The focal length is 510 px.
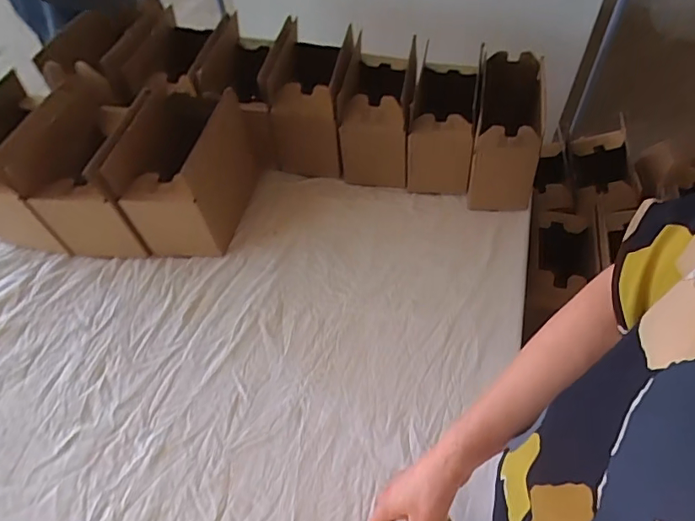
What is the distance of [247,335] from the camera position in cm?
76.1

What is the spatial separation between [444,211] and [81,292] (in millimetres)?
574

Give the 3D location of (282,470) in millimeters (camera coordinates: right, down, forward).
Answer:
(-76, 259, 647)

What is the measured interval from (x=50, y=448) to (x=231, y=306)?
0.899ft

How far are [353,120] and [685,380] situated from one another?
686mm

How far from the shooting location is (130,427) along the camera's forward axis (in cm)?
69.8

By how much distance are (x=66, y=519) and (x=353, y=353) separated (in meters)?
0.38

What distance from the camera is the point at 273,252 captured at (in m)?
0.84

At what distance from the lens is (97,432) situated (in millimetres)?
698

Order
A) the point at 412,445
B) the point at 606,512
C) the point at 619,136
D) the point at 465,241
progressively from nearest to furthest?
the point at 606,512 < the point at 412,445 < the point at 465,241 < the point at 619,136

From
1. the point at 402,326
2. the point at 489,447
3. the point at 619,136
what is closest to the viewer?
the point at 489,447

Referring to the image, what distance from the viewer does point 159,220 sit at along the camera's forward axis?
79.1 centimetres

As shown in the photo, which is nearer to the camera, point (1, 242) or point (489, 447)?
point (489, 447)

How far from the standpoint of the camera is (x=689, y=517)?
18.8 cm

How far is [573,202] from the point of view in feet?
3.20

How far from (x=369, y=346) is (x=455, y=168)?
34.3 centimetres

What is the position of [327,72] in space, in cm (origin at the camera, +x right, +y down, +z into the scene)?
(-3.2, -36.3, 101.3)

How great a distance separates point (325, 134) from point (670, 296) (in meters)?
0.68

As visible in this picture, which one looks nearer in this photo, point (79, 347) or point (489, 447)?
point (489, 447)

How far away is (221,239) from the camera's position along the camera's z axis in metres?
0.84

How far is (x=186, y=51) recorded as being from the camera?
969 millimetres

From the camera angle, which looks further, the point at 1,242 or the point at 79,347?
the point at 1,242

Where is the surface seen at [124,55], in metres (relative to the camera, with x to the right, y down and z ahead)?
(-0.345, -0.326, 0.884)
